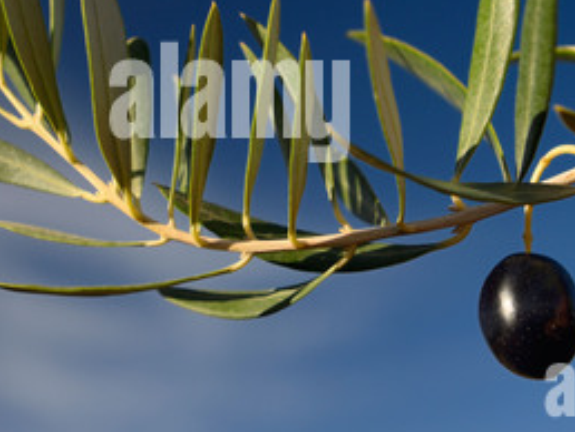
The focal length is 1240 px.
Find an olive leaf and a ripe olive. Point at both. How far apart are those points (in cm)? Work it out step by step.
Olive leaf: at (491, 30), depth: about 19.5 cm
Ripe olive: at (531, 315), depth: about 20.8 cm
Gap across the image: about 4.8 cm
Depth gap = 20.8 - 19.5 = 1.3 cm
Total distance = sqrt(gap across the image^2 + depth gap^2) = sqrt(4.8^2 + 1.3^2) = 5.0 cm
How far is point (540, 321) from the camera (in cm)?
20.7
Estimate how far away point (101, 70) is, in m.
0.191
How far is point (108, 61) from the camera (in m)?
0.192
